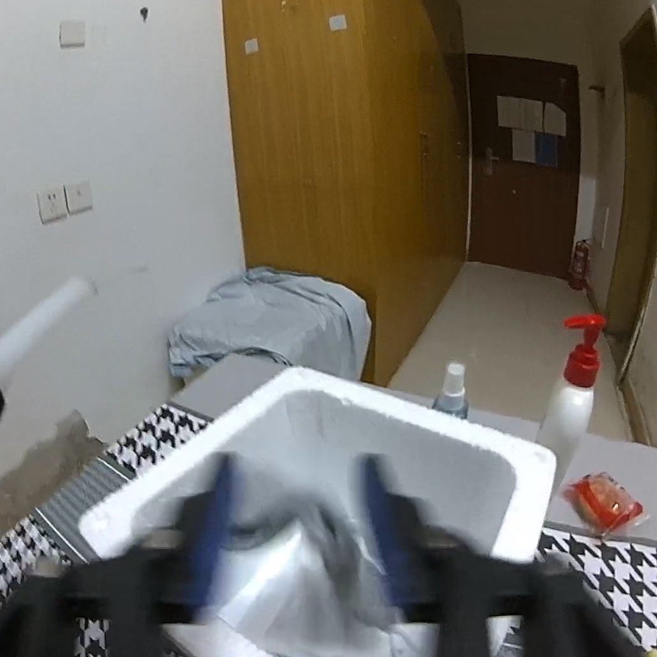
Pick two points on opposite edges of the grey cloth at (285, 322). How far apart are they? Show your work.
Actual size ≈ 68.1 cm
Endpoints: (179, 321), (370, 324)
Apparent size = √((370 − 179)² + (324 − 321)²) = 191 px
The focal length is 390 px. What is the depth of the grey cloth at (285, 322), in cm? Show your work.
Depth = focal length × actual size / apparent size = 390 × 68.1 / 191 = 139.1 cm
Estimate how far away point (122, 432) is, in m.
1.251
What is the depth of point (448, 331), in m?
2.232
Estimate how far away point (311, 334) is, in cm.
120.0
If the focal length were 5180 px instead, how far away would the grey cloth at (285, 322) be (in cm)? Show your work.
Depth = focal length × actual size / apparent size = 5180 × 68.1 / 191 = 1846.9 cm
